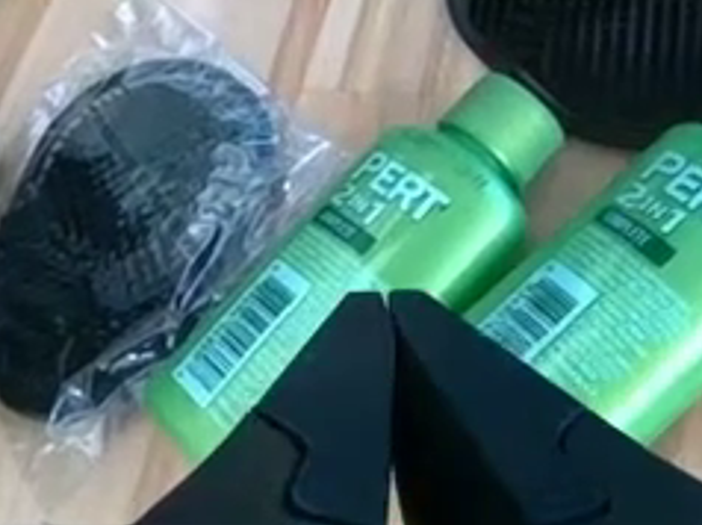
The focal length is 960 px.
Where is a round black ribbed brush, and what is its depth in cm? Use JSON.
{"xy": [160, 145], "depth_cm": 23.4}
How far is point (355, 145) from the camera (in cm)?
22.6
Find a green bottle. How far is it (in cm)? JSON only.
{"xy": [417, 222], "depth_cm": 18.4}
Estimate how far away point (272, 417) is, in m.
0.073
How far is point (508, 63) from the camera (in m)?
0.220
